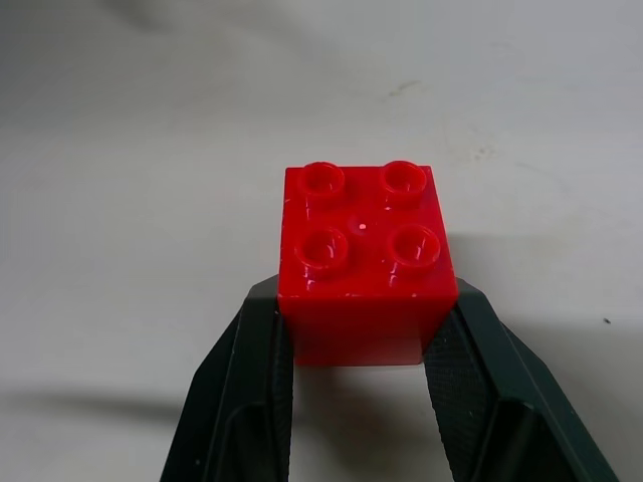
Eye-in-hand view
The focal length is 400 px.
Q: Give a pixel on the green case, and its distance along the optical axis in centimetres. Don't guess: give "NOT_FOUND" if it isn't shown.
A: NOT_FOUND
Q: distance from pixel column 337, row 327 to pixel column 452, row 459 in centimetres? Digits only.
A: 3.3
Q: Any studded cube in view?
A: yes
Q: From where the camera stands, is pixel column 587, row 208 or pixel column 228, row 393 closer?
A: pixel column 228, row 393
